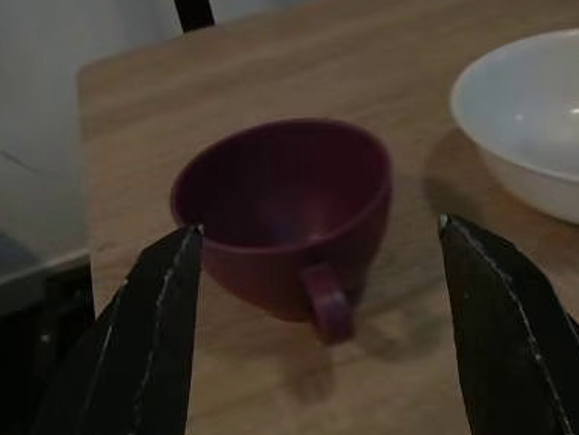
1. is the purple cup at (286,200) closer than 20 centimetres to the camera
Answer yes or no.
No.
